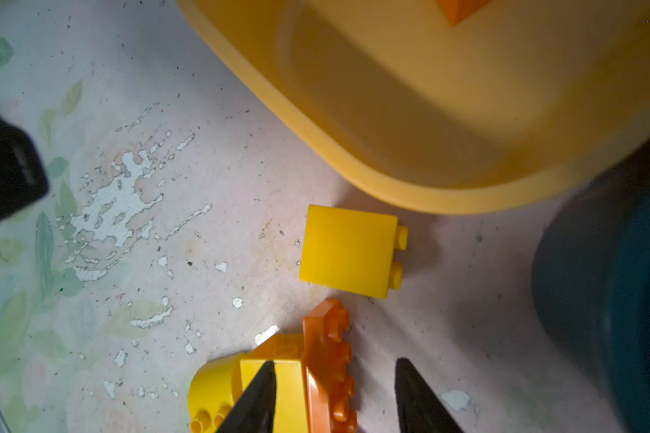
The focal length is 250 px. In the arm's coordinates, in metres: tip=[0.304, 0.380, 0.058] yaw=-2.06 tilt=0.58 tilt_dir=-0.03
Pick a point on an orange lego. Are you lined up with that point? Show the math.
Orange lego: pixel (328, 353)
Spot straight below the gripper: (342, 349)
Gap right in the picture: about -0.005 m
Gap up in the picture: about 0.001 m
Picture right, in the arm's axes = (cos(yaw), sin(yaw)) = (cos(-2.06), sin(-2.06)) = (-0.470, -0.883)
Picture up, in the arm's axes = (-sin(yaw), cos(yaw)) = (0.883, -0.470)
Move = gap right * picture right + gap up * picture up = -0.005 * (-0.470, -0.883) + 0.001 * (0.883, -0.470) = (0.003, 0.004) m
New position = tip + move = (0.304, 0.380) + (0.003, 0.004) = (0.307, 0.384) m
Distance to move = sqrt(0.003^2 + 0.004^2) = 0.005 m
Lined up (within 0.02 m)? 0.005 < 0.02, so yes
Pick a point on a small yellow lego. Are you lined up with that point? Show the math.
Small yellow lego: pixel (352, 241)
Spot straight below the gripper: (342, 349)
Gap right in the picture: about 0.007 m
Gap up in the picture: about 0.046 m
Picture right, in the arm's axes = (cos(yaw), sin(yaw)) = (cos(-2.06), sin(-2.06)) = (-0.470, -0.883)
Picture up, in the arm's axes = (-sin(yaw), cos(yaw)) = (0.883, -0.470)
Move = gap right * picture right + gap up * picture up = 0.007 * (-0.470, -0.883) + 0.046 * (0.883, -0.470) = (0.037, -0.028) m
New position = tip + move = (0.304, 0.380) + (0.037, -0.028) = (0.341, 0.352) m
Distance to move = sqrt(0.037^2 + (-0.028)^2) = 0.046 m
Lined up (within 0.02 m)? 0.046 >= 0.02, so no
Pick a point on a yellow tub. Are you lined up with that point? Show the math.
Yellow tub: pixel (472, 116)
Spot straight below the gripper: (342, 349)
Gap right in the picture: about 0.061 m
Gap up in the picture: about 0.102 m
Picture right, in the arm's axes = (cos(yaw), sin(yaw)) = (cos(-2.06), sin(-2.06)) = (-0.470, -0.883)
Picture up, in the arm's axes = (-sin(yaw), cos(yaw)) = (0.883, -0.470)
Move = gap right * picture right + gap up * picture up = 0.061 * (-0.470, -0.883) + 0.102 * (0.883, -0.470) = (0.061, -0.102) m
New position = tip + move = (0.304, 0.380) + (0.061, -0.102) = (0.365, 0.278) m
Distance to move = sqrt(0.061^2 + (-0.102)^2) = 0.119 m
Lined up (within 0.02 m)? 0.119 >= 0.02, so no
